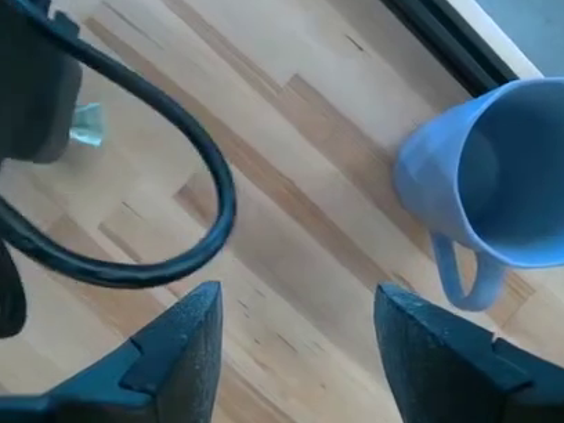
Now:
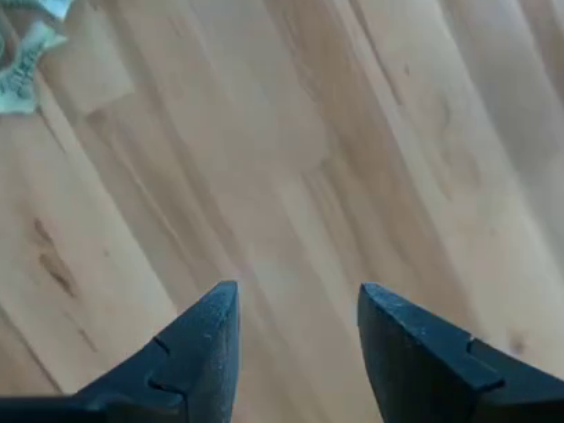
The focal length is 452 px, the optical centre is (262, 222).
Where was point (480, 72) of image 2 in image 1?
[258, 265]
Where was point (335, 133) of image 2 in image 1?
hidden
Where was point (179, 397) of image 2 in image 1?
on the gripper
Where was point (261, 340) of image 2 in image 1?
out of view
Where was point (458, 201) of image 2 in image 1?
[283, 372]
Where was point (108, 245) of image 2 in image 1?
out of view
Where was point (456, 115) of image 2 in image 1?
[252, 306]
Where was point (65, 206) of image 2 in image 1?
out of view
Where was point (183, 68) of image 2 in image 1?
[8, 354]
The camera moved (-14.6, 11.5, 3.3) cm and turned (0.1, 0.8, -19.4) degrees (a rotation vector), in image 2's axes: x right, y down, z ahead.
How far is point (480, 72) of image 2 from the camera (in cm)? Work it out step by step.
Match in image 1: (258, 265)
Lens distortion: small
Without the rotation = (258, 265) rotated by (-0.1, -0.8, 19.4) degrees = (238, 261)
Disparity in x = 238 - 480 = -242 px
Pixels from centre = 238 - 262 = -24 px
Depth = (focal length * move right - pixels from centre * move ahead) / disparity = (452 * (-14.6) - (-24) * 3.3) / (-242) = (-6599.2 - (-79.2)) / (-242) = -6520 / (-242) = 26.9 cm
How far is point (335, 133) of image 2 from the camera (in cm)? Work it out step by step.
Match in image 1: hidden, so can't triangulate
Depth: about 26.9 cm
